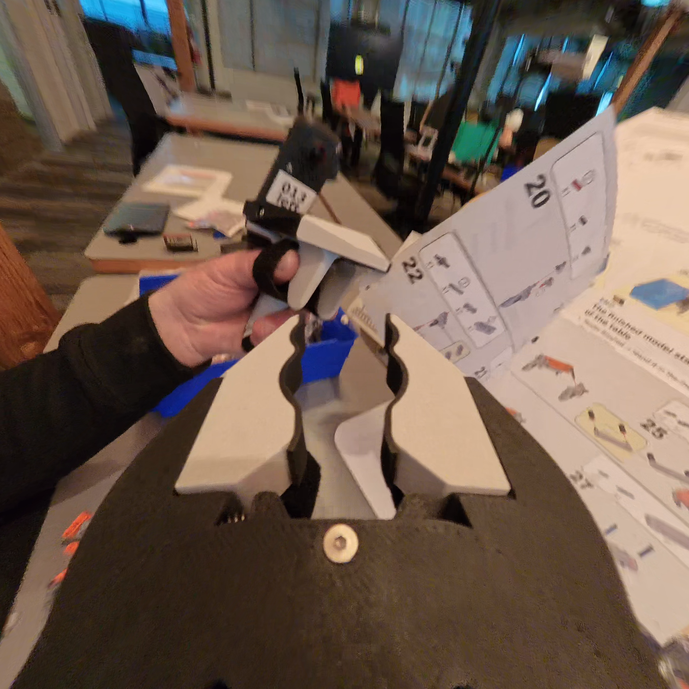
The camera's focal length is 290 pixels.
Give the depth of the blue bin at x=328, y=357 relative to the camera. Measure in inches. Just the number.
17.2

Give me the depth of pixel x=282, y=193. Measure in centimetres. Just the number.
25.5

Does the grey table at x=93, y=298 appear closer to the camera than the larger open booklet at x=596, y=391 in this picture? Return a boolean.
False

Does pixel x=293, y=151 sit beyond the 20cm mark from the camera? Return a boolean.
True

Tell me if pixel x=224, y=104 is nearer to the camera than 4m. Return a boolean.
True

